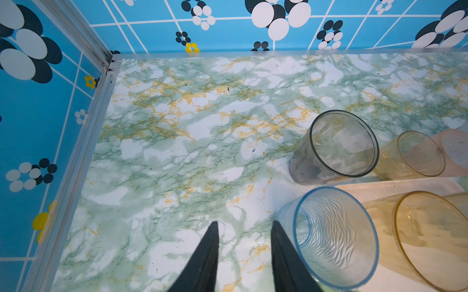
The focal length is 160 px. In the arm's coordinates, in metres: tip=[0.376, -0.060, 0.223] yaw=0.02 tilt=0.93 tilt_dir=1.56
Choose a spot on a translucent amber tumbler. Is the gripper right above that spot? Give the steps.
Translucent amber tumbler: pixel (421, 226)
Going straight down, the gripper lands at: (237, 225)
Error right in the image ≈ 0.220 m
Error up in the image ≈ -0.003 m
Image right, in the arm's axes = (cos(yaw), sin(yaw)) = (cos(0.02), sin(0.02)) = (1.000, 0.020)
Image up, in the arm's axes = (-sin(yaw), cos(yaw)) = (-0.020, 1.000)
Move = error right * image right + error up * image up = 0.220 * (1.000, 0.020) + (-0.003) * (-0.020, 1.000) = (0.220, 0.001) m
New position = tip + move = (0.376, -0.060) + (0.220, 0.001) = (0.596, -0.059) m
Distance to move = sqrt(0.220^2 + 0.001^2) = 0.220 m
Lined up (within 0.02 m)? 0.220 >= 0.02, so no
